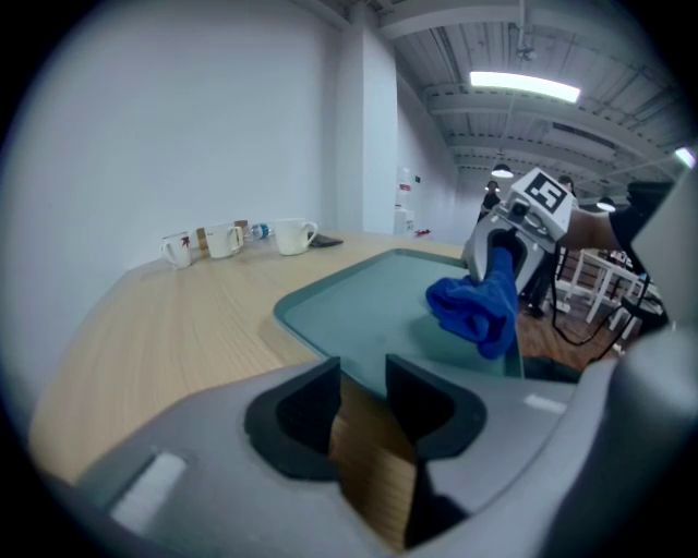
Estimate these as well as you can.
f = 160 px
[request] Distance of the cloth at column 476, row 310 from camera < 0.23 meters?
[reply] Yep
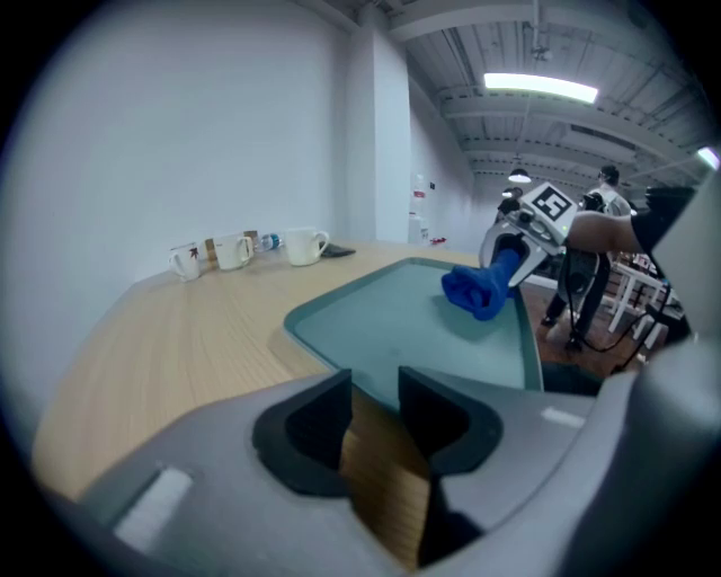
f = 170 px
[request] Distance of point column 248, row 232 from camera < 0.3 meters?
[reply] Nope
